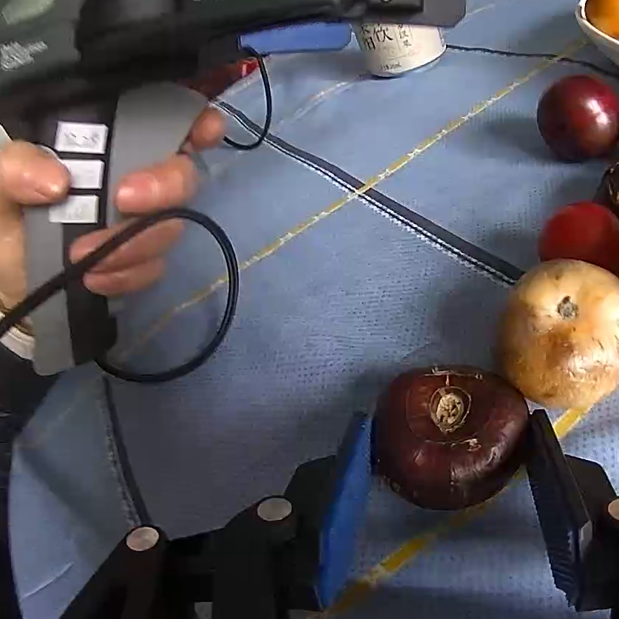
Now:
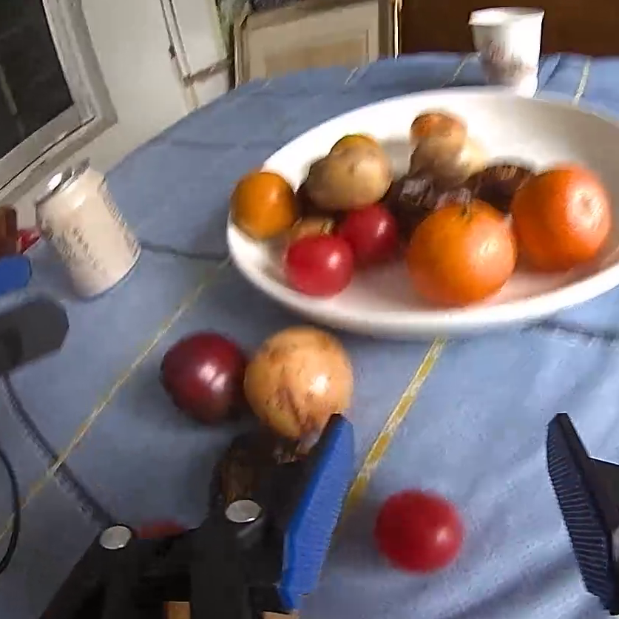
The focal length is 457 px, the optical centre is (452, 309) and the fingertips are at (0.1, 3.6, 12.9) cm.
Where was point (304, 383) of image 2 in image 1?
out of view
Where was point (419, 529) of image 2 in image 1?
out of view
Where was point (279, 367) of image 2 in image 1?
out of view
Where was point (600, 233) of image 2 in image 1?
out of view
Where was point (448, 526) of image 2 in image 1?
out of view
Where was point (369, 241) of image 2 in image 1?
out of view
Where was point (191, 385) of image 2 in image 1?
[579, 113]
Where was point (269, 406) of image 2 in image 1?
out of view
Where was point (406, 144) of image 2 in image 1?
out of view
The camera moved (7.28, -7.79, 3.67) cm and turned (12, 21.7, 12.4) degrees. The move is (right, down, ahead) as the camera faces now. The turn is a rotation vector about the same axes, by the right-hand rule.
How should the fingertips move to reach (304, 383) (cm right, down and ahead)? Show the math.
In image 1: out of view, so can't triangulate
Depth ~ 15.5 cm
Right of the camera ~ -5.3 cm
Down from the camera ~ 2.6 cm
From the fingertips = (right, down, depth) - fingertips = (-5.3, 2.6, 15.5) - (0.1, 3.6, 12.9) = (-5.4, -1.0, 2.6) cm
If I closed now, would that point be between the fingertips? no
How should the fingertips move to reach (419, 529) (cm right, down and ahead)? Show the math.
In image 1: out of view, so can't triangulate
Depth ~ 12.3 cm
Right of the camera ~ -1.0 cm
Down from the camera ~ 6.5 cm
From the fingertips = (right, down, depth) - fingertips = (-1.0, 6.5, 12.3) - (0.1, 3.6, 12.9) = (-1.1, 2.9, -0.6) cm
If I closed now, would that point be between the fingertips? no
